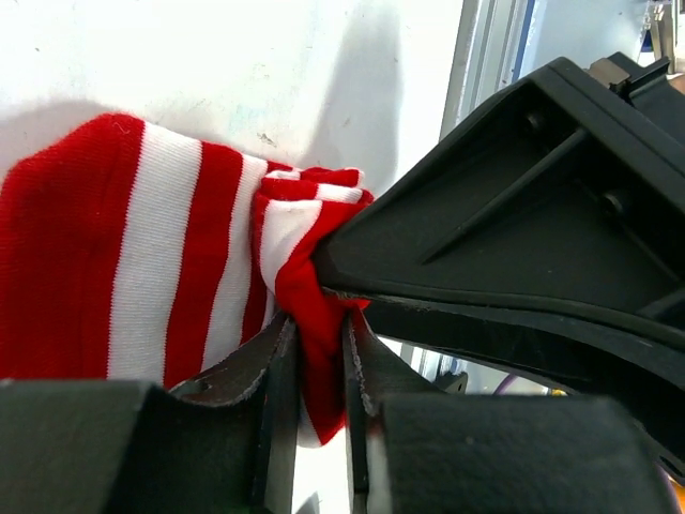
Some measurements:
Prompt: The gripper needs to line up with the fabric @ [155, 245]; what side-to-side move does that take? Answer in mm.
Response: left by 39 millimeters

